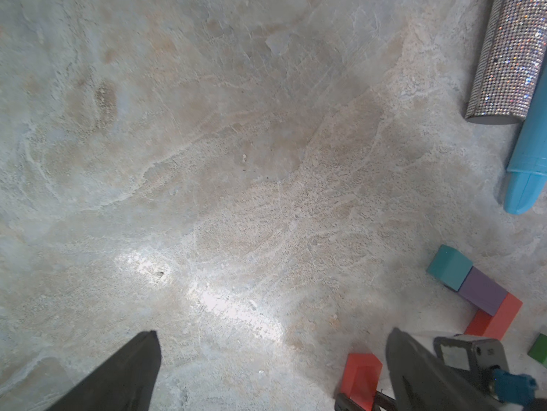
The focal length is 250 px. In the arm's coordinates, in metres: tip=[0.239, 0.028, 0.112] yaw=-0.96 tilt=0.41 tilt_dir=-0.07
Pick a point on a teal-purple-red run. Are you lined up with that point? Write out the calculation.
Teal-purple-red run: at (483, 290)
Going straight down, the gripper lands at: (240, 248)
Error right in the picture ≈ 0.233 m
Error up in the picture ≈ -0.054 m
Picture right, in the arm's axes = (cos(yaw), sin(yaw)) = (cos(-0.96), sin(-0.96)) = (0.574, -0.819)
Picture up, in the arm's axes = (-sin(yaw), cos(yaw)) = (0.819, 0.574)
Move = error right × picture right + error up × picture up = 0.233 × (0.574, -0.819) + (-0.054) × (0.819, 0.574) = (0.090, -0.222) m
Goal = tip + move = (0.239, 0.028) + (0.090, -0.222) = (0.329, -0.194) m
Distance to move = √(0.090² + (-0.222)²) = 0.240 m
Lined up (within 0.02 m)? 0.240 ≥ 0.02, so no
